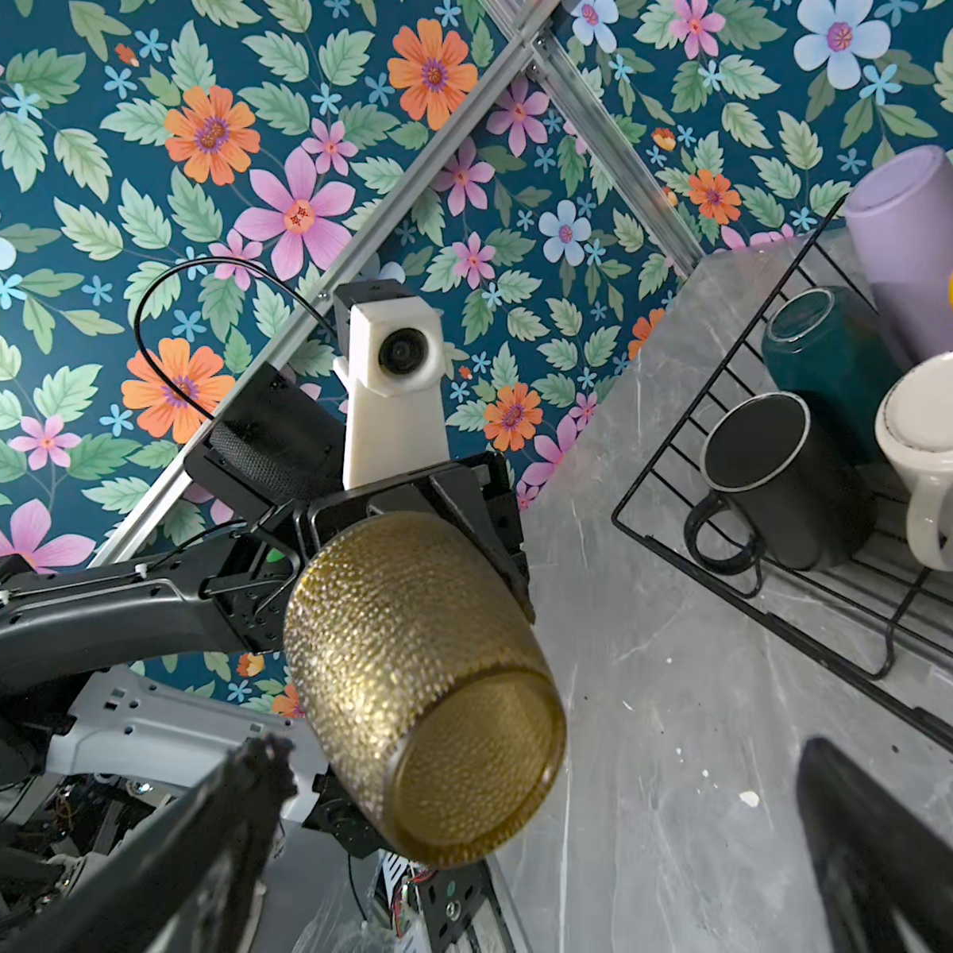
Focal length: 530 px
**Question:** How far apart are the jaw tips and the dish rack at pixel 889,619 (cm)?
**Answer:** about 33.3 cm

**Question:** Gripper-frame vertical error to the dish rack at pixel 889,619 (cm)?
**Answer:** down: 14.8 cm

